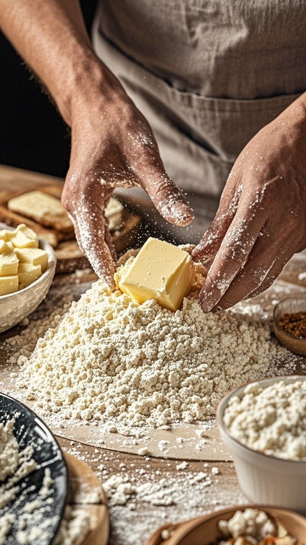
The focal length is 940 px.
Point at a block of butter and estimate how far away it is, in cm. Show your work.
Position in the image: (159, 274)
Edges: (118, 282), (194, 267)
Span in the image = √((194 - 118)² + (282 - 267)²) = 77 px
Real span ≈ 7.0 cm
Distance from the camera = focal length × real span / span in the image = 940 × 7.0 / 77 = 85.5 cm
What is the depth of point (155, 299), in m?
0.851
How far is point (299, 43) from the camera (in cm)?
99.6
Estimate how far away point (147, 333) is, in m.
0.834
